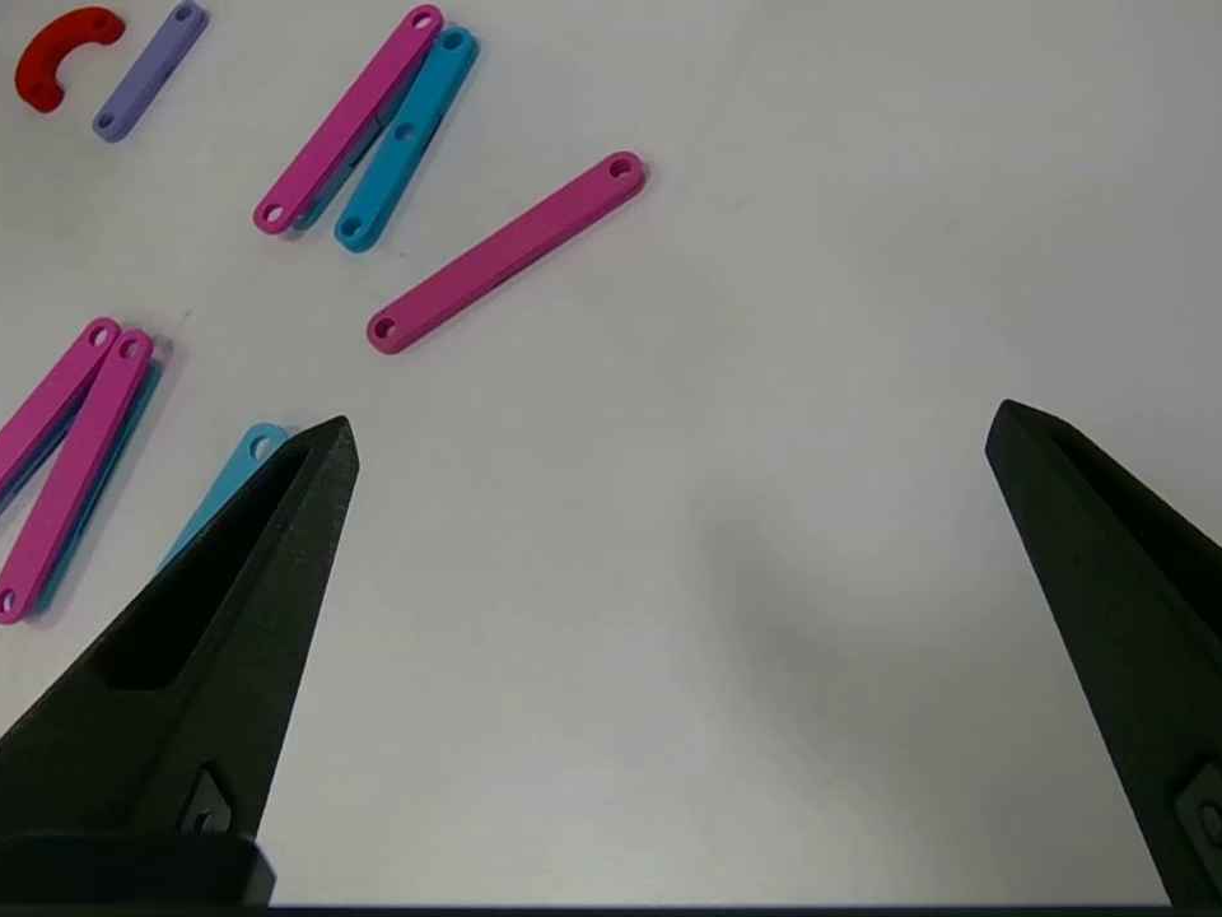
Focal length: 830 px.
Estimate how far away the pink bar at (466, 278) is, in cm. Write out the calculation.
True size ≈ 12.7 cm
Edges: (372, 342), (641, 162)
Size in pixels = √((641 − 372)² + (342 − 162)²) = 324 px
Depth = focal length × true size / size in pixels = 830 × 12.7 / 324 = 32.5 cm
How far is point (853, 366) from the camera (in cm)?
28.2
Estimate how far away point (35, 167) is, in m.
0.430
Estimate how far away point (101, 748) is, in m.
0.070
